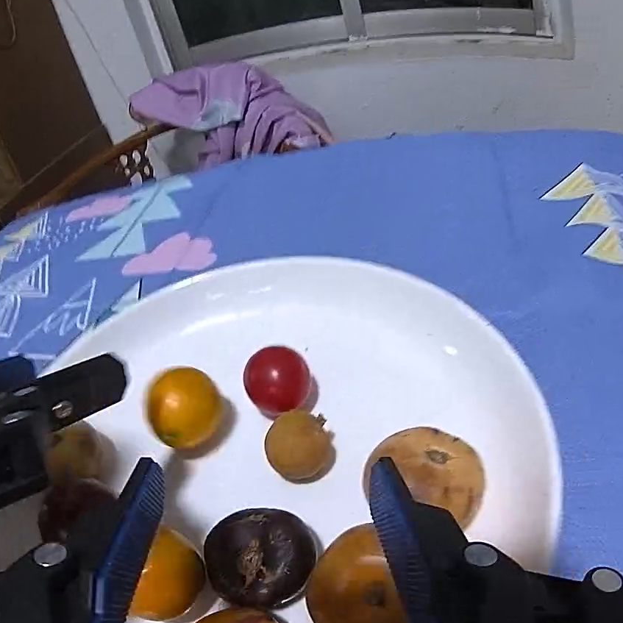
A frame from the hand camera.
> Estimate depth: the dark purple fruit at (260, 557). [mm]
146 millimeters from the camera.
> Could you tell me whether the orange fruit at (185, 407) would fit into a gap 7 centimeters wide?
Yes
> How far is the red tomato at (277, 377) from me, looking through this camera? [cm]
Its depth is about 20.0 centimeters.
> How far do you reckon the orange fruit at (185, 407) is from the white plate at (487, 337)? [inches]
approx 5.3 inches
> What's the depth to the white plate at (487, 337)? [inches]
Maybe 7.1 inches.
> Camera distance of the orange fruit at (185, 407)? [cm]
19.1 centimeters from the camera.
